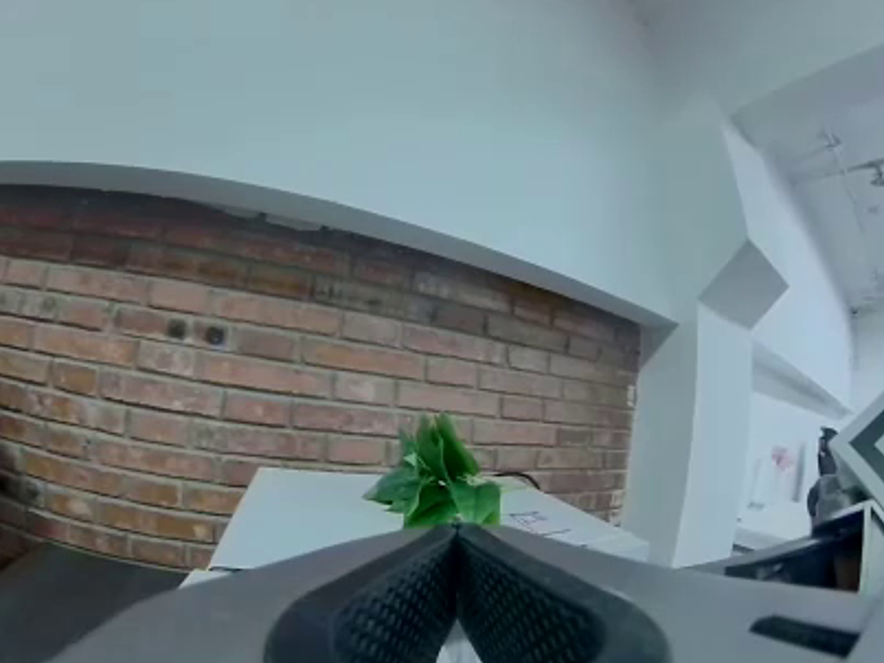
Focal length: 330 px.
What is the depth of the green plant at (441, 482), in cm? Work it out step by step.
Actual size ≈ 9.8 cm
Edge pixels: (401, 513), (475, 458)
Size in the image = √((475 - 401)² + (513 - 458)²) = 92 px
Distance = focal length × actual size / size in the image = 330 × 9.8 / 92 = 35.2 cm
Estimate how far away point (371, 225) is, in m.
0.53
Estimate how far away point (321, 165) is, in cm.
45.2
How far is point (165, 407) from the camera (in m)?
0.46
